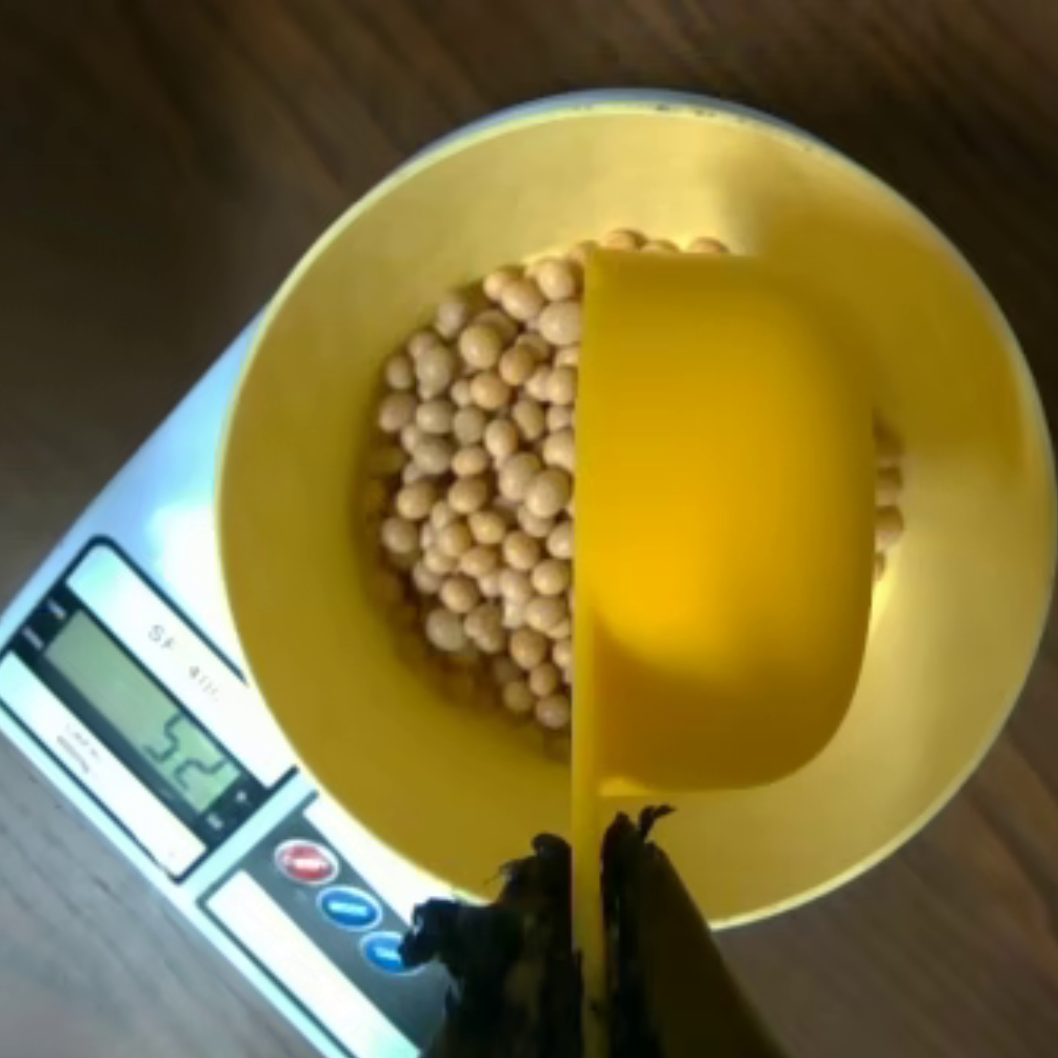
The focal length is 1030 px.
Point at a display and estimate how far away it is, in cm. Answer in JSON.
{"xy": [194, 762], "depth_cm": 23.2}
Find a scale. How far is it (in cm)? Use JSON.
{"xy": [108, 664], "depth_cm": 23.0}
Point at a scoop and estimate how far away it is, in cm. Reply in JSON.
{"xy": [746, 557], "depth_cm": 9.9}
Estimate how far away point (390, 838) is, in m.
0.16
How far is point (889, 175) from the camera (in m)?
0.21
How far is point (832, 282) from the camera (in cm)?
16.1
